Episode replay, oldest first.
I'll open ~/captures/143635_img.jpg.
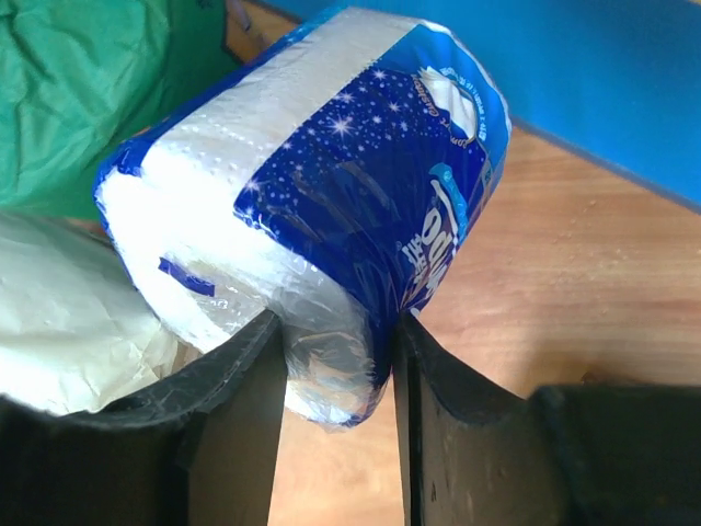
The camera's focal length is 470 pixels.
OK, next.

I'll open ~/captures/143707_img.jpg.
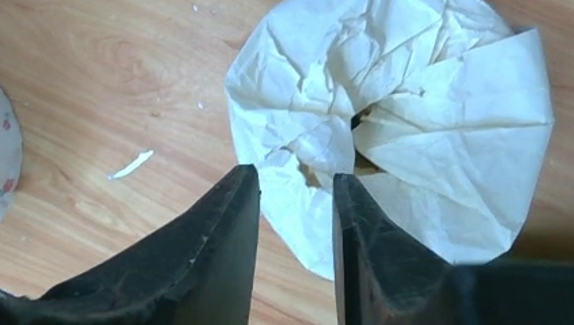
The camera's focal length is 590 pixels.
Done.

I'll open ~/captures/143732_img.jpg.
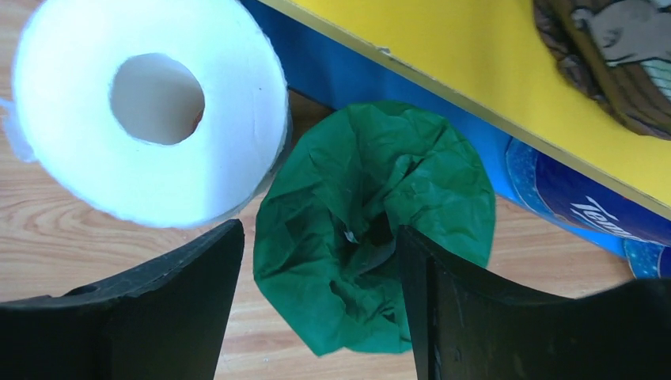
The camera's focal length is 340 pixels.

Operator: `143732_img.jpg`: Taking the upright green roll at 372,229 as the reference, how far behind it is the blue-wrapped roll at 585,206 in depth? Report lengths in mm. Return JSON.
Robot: {"value_mm": 46}
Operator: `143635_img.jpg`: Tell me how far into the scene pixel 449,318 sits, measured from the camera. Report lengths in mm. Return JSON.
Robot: {"value_mm": 242}
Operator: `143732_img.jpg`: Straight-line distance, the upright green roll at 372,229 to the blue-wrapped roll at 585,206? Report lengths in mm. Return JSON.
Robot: {"value_mm": 144}
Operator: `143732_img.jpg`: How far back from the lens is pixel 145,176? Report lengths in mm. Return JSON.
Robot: {"value_mm": 142}
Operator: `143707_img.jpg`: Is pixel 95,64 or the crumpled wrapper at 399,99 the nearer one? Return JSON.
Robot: {"value": "crumpled wrapper at 399,99"}
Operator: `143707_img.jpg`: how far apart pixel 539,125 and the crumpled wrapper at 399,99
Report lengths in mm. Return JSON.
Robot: {"value_mm": 47}
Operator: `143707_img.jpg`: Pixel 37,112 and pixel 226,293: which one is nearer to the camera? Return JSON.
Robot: {"value": "pixel 226,293"}
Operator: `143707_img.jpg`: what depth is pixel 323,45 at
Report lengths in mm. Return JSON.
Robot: {"value_mm": 192}
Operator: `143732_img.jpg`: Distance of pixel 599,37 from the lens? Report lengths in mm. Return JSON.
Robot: {"value_mm": 106}
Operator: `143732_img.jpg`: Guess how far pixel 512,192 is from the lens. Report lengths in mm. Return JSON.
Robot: {"value_mm": 269}
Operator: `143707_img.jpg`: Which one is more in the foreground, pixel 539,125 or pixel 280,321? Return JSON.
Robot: {"value": "pixel 539,125"}
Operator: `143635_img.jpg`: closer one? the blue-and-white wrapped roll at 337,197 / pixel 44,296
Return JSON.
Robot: {"value": "blue-and-white wrapped roll at 337,197"}
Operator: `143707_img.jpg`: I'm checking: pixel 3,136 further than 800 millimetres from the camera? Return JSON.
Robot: {"value": false}
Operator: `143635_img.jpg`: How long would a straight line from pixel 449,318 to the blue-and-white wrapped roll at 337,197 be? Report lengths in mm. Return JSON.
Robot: {"value_mm": 147}
